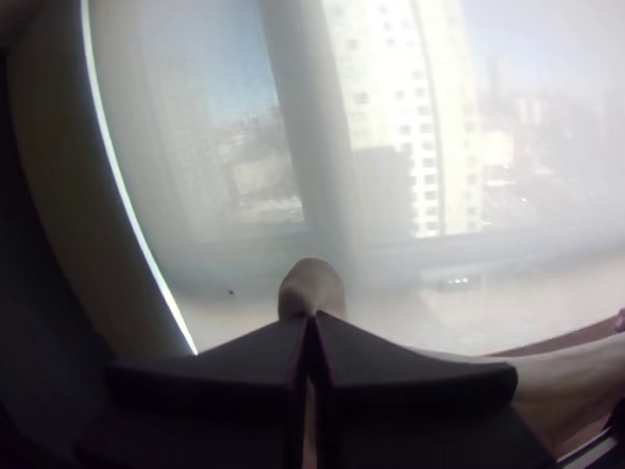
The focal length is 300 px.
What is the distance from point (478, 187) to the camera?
61.3 cm

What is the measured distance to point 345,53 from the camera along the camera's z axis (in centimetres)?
52.1

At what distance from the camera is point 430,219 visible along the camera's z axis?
0.66m

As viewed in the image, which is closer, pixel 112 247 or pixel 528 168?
pixel 528 168

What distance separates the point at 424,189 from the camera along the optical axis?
24.87 inches

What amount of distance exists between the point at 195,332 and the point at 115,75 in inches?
32.30

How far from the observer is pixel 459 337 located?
2.390 feet

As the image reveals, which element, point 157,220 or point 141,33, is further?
point 157,220

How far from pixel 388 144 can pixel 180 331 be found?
862mm

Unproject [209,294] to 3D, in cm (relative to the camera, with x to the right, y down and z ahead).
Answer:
(-29.9, 17.5, 82.4)

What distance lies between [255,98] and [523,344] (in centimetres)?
88.9

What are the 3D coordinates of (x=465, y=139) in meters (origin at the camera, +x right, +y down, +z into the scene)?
(0.333, -0.208, 0.568)

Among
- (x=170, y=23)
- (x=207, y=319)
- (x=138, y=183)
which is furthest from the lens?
(x=207, y=319)

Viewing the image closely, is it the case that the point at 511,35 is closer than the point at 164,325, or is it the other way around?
the point at 511,35

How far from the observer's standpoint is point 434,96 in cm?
53.7

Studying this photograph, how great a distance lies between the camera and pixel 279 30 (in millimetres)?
512

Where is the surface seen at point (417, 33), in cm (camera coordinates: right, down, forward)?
(21.3, -40.9, 48.2)

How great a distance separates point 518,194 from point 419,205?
0.880 feet

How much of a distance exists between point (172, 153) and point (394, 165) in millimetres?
520

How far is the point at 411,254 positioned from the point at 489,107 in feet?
1.31

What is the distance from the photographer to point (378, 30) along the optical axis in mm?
492

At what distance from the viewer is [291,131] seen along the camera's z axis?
0.61 metres

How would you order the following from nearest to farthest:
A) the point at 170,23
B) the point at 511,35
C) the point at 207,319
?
the point at 511,35
the point at 170,23
the point at 207,319
